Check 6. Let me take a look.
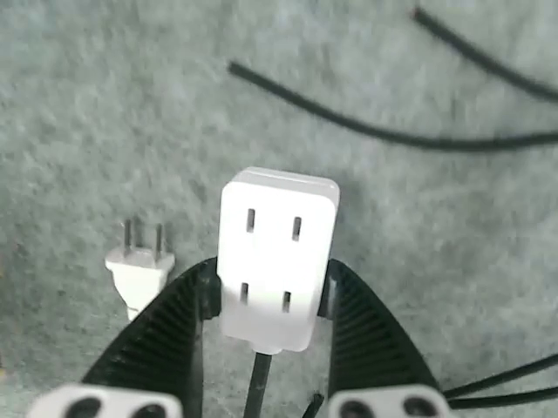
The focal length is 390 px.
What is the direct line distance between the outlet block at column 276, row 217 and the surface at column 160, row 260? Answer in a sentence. Going straight from the outlet block at column 276, row 217 to the surface at column 160, row 260 covers 0.069 m.
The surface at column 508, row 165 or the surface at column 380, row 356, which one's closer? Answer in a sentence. Comparing the surface at column 380, row 356 with the surface at column 508, row 165, the nearer to the camera is the surface at column 380, row 356.
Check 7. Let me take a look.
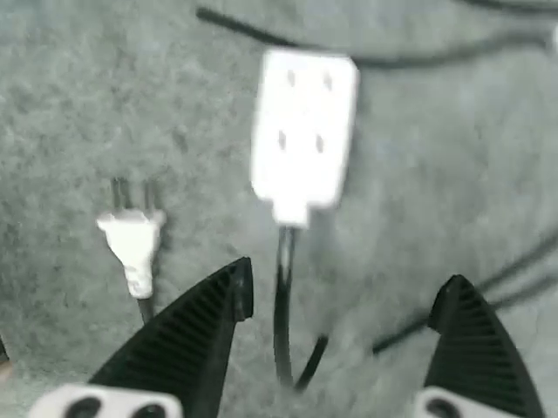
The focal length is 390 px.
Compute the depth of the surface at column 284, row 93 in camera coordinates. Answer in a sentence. The camera is separated from the surface at column 284, row 93 by 0.140 m.
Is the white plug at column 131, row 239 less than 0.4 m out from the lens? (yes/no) Yes.
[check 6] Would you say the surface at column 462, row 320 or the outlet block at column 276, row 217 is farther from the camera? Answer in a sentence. Of the surface at column 462, row 320 and the outlet block at column 276, row 217, the one with the larger depth is the surface at column 462, row 320.
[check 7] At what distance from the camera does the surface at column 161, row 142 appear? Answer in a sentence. The estimated depth of the surface at column 161, row 142 from the camera is 0.153 m.
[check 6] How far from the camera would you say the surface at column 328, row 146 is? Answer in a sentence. The distance between the lens and the surface at column 328, row 146 is 0.134 m.
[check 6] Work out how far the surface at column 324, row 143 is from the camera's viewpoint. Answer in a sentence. The photo places the surface at column 324, row 143 at a depth of 0.133 m.
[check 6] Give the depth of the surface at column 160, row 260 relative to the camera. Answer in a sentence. The surface at column 160, row 260 sits 0.160 m from the camera.
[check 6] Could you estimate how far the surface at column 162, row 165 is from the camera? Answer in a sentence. Seen from the camera, the surface at column 162, row 165 lies at a depth of 0.143 m.
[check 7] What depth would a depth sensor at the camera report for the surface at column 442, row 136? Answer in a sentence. The surface at column 442, row 136 lies at roughly 0.153 m from the camera.
